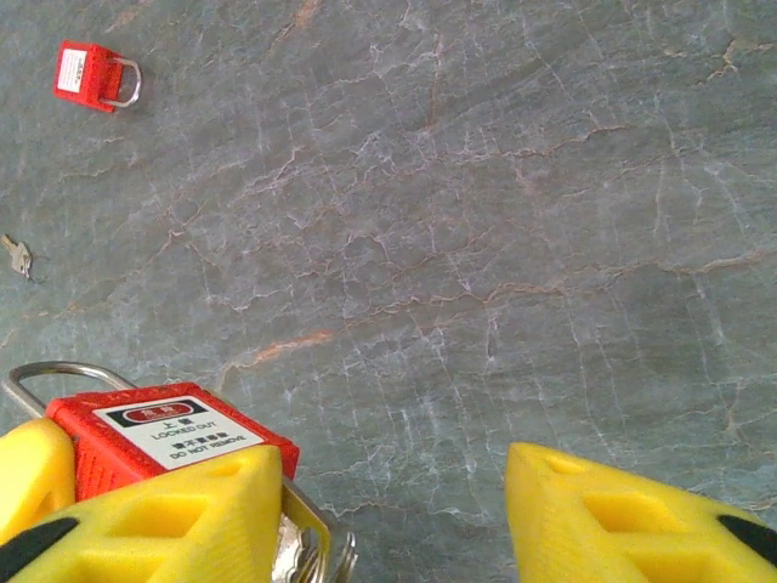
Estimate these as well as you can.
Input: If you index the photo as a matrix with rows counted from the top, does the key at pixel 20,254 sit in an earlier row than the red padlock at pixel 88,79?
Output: No.
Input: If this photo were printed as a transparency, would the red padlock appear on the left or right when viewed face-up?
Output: Left.
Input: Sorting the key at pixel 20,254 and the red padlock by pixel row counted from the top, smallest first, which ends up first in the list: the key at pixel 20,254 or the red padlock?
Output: The red padlock.
